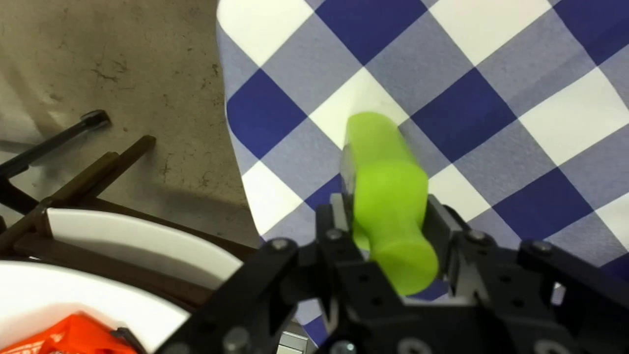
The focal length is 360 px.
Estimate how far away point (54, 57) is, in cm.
97.6
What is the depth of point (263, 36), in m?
0.20
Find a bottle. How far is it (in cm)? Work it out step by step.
Position in the image: (390, 191)
Opposite edges: (352, 209), (427, 197)
Apparent span = sqrt((427 - 352)**2 + (209 - 197)**2) = 76 px
Physical span ~ 3.1 cm
Distance = focal length * physical span / apparent span = 360 * 3.1 / 76 = 14.7 cm
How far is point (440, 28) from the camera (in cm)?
19.2
